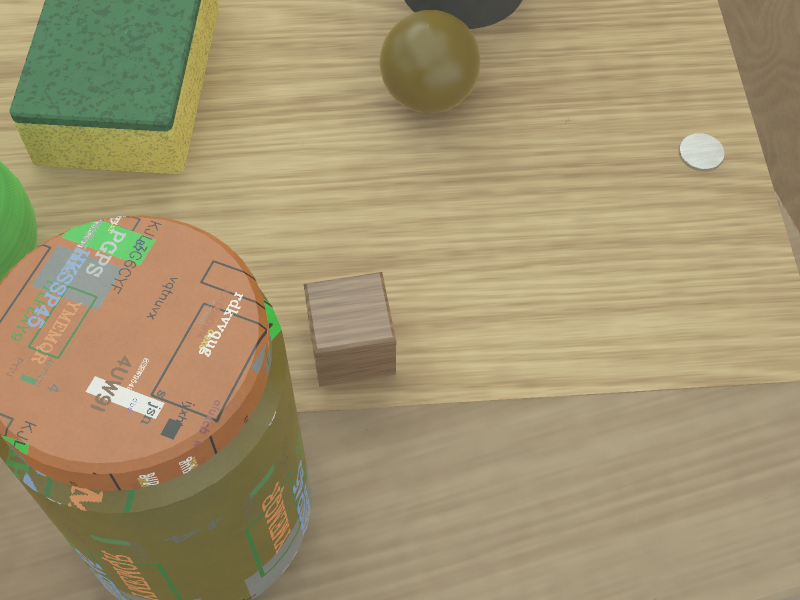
**Depth of the cube near [351, 329] from the viewer, in cm?**
39.3 cm

**Depth reading at the spot at [84, 57], in cm?**
45.0 cm

**Report the depth value at the jar near [153, 409]. [cm]**
26.7 cm

**How far apart are the spot at [10, 479] and the spot at [424, 478] in real space, point to point, in cm?**
14.8 cm

**Please report the distance between the lens and the ball near [430, 61]. [cm]**
44.6 cm

**How far away does the spot at [452, 455] sit from the point where this was shot, in cm?**
40.1 cm

**For the spot at [424, 478] and the coin near [701, 152], which is farther from the camera?**
the coin near [701, 152]

**The spot at [36, 386]: more than 40 cm from the lens or not? Return a boolean.**
false

